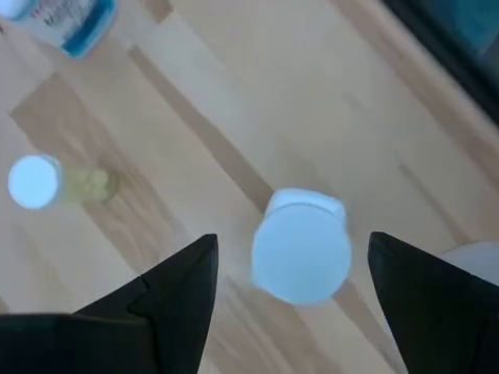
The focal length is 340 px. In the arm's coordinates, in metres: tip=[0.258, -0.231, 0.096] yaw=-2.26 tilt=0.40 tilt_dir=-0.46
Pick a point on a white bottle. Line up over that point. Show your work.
White bottle: pixel (68, 24)
Spot straight below the gripper: (293, 242)
Gap right in the picture ≈ -0.132 m
Gap up in the picture ≈ 0.121 m
Picture right, in the arm's axes = (cos(yaw), sin(yaw)) = (cos(-2.26), sin(-2.26)) = (-0.636, -0.772)
Picture up, in the arm's axes = (-sin(yaw), cos(yaw)) = (0.772, -0.636)
Move = gap right · picture right + gap up · picture up = -0.132 · (-0.636, -0.772) + 0.121 · (0.772, -0.636) = (0.177, 0.025) m
Target = tip + move = (0.258, -0.231) + (0.177, 0.025) = (0.435, -0.206) m
Distance to move = √(0.177² + 0.025²) = 0.179 m
Already lined up (within 0.02 m)? 0.179 ≥ 0.02, so no
